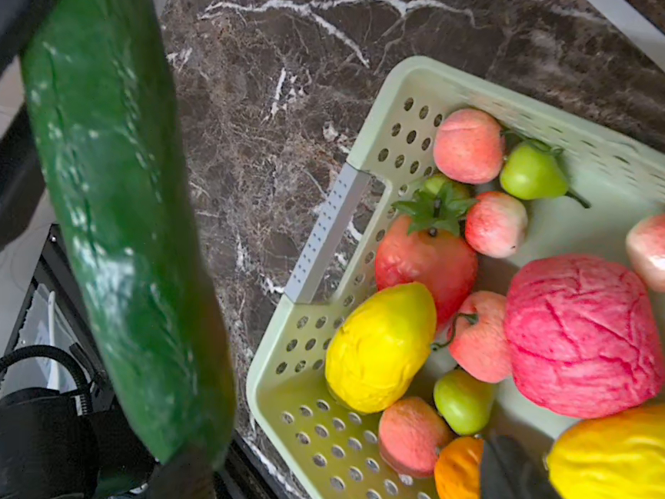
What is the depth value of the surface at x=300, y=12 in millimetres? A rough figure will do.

~420 mm

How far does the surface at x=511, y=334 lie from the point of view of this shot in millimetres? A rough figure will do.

~235 mm

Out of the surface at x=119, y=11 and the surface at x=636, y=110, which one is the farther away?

the surface at x=636, y=110

